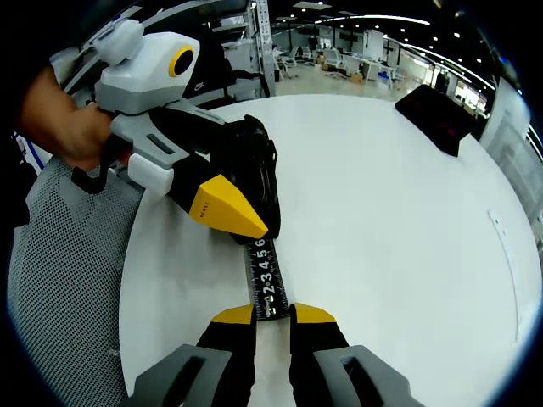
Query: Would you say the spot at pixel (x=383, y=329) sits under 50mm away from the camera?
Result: no
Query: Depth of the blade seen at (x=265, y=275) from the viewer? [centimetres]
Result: 13.6cm
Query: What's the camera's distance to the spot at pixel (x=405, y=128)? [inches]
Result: 10.9in
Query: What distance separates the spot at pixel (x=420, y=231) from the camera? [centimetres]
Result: 15.0cm
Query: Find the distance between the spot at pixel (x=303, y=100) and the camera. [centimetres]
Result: 36.7cm
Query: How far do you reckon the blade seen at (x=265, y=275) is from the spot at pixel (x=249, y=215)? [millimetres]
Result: 52mm
